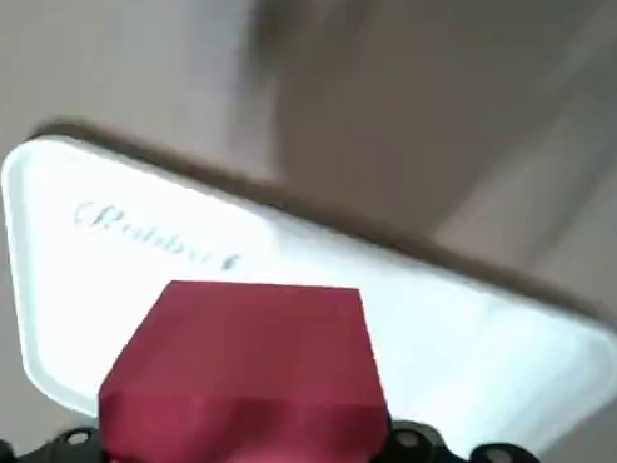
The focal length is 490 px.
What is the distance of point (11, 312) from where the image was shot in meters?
0.282

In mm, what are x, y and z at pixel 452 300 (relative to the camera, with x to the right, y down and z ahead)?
(65, 32, 225)

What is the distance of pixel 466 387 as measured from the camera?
259 mm

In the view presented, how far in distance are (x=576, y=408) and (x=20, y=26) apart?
308 mm

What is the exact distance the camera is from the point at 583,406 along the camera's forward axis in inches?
9.90

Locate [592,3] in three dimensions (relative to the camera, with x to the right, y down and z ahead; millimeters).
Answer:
(85, -69, 149)

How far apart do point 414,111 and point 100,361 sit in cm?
24.1

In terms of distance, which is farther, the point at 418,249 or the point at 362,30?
the point at 418,249

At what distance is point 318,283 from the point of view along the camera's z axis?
231 millimetres

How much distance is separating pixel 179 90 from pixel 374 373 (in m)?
0.127

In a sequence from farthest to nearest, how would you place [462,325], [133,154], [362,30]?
[462,325] → [133,154] → [362,30]

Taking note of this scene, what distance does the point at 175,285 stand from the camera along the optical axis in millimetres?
153

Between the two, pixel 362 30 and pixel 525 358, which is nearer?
pixel 362 30

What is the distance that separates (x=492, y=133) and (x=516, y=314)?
91 millimetres

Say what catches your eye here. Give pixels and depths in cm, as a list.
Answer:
- red block (245, 393): 10.7 cm

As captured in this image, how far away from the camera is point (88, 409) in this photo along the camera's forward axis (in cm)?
32.6

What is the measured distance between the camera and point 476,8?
153 millimetres

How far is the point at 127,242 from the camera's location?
0.233 meters
